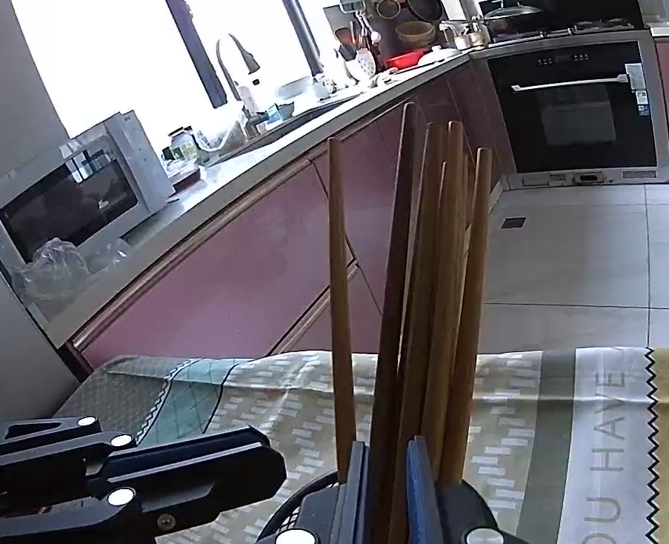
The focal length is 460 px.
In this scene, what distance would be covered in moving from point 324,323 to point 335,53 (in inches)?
61.70

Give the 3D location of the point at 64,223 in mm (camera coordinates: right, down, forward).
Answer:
(-544, -117, 801)

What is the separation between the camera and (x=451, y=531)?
7.5 centimetres

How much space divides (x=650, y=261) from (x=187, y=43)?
1936mm

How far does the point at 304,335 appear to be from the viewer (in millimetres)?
1068

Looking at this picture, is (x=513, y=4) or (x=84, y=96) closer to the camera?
(x=84, y=96)

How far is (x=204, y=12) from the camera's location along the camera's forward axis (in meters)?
1.661

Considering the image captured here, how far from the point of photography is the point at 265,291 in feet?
3.239

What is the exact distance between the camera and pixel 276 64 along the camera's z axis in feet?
6.653

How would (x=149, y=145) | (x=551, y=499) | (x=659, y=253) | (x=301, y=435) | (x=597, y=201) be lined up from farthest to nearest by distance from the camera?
1. (x=597, y=201)
2. (x=659, y=253)
3. (x=149, y=145)
4. (x=301, y=435)
5. (x=551, y=499)

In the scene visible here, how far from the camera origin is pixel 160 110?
1517mm

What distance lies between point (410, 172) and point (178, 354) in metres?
0.755

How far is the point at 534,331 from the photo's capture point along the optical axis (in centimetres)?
133.6

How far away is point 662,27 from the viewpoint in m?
1.419

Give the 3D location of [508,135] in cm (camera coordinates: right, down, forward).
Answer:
(85.7, -72.1, 212.7)

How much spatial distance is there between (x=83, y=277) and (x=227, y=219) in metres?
0.328

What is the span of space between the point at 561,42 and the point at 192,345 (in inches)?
77.51

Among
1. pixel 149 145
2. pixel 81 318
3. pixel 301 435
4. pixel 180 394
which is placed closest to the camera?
pixel 301 435

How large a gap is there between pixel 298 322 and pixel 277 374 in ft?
2.273

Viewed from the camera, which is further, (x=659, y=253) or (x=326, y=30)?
(x=326, y=30)

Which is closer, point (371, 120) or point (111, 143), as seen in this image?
point (111, 143)

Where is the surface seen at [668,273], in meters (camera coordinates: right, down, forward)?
(1.156, -0.041, 1.282)

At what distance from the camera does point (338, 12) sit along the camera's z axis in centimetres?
206.1
